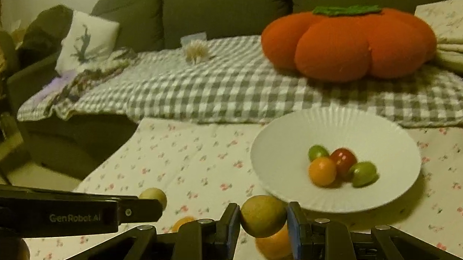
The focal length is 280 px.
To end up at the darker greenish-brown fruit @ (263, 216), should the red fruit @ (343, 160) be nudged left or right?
left
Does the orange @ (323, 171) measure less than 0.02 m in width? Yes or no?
no
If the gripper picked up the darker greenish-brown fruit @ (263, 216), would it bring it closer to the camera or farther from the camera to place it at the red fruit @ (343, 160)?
farther
